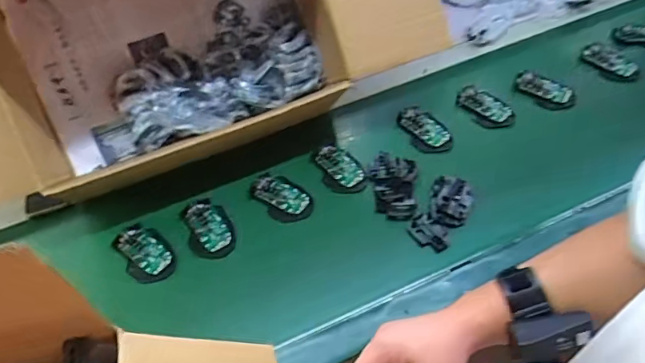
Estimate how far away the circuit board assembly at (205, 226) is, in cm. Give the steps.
Endpoints: (195, 201), (224, 250)
Physical size ≈ 9.3 cm
Apparent size = sqrt((224 - 195)^2 + (250 - 201)^2) = 57 px
Focal length ≈ 500 px
Depth = focal length * physical size / apparent size = 500 * 9.3 / 57 = 81.6 cm
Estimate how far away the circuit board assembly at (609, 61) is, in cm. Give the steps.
Endpoints: (584, 47), (637, 75)
Physical size ≈ 12.0 cm
Apparent size = sqrt((637 - 584)^2 + (75 - 47)^2) = 60 px
Depth = focal length * physical size / apparent size = 500 * 12.0 / 60 = 100.0 cm
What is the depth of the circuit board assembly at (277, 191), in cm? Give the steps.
Endpoints: (255, 179), (308, 207)
Physical size ≈ 10.1 cm
Apparent size = sqrt((308 - 255)^2 + (207 - 179)^2) = 60 px
Depth = focal length * physical size / apparent size = 500 * 10.1 / 60 = 84.2 cm
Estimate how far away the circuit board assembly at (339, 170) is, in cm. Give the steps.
Endpoints: (318, 149), (359, 190)
Physical size ≈ 10.1 cm
Apparent size = sqrt((359 - 318)^2 + (190 - 149)^2) = 58 px
Depth = focal length * physical size / apparent size = 500 * 10.1 / 58 = 87.1 cm
